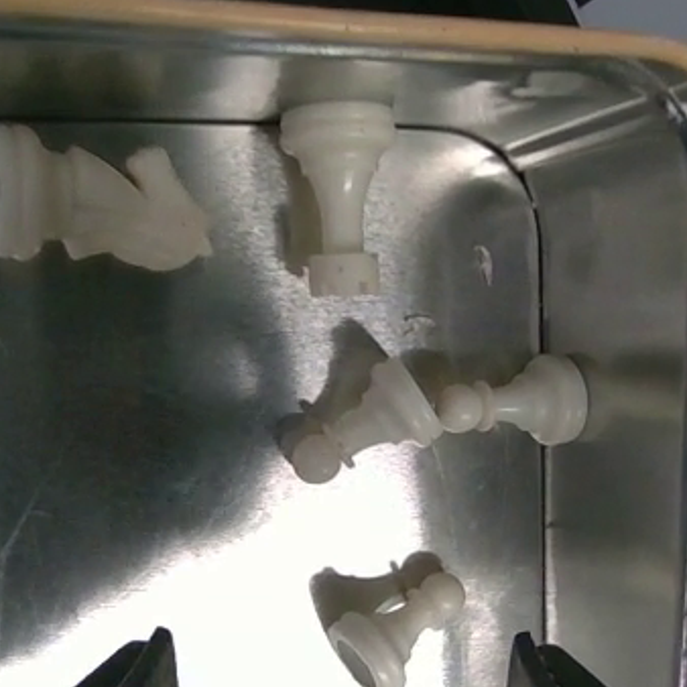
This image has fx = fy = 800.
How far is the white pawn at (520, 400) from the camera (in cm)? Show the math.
Real size ≈ 2.4 cm
Opposite edges: (440, 400), (586, 400)
Size in pixels = 586 - 440 = 146 px
Distance = focal length * real size / size in pixels = 800 * 2.4 / 146 = 13.2 cm
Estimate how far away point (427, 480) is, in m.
0.143
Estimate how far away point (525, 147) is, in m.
0.133
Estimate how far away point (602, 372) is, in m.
0.129
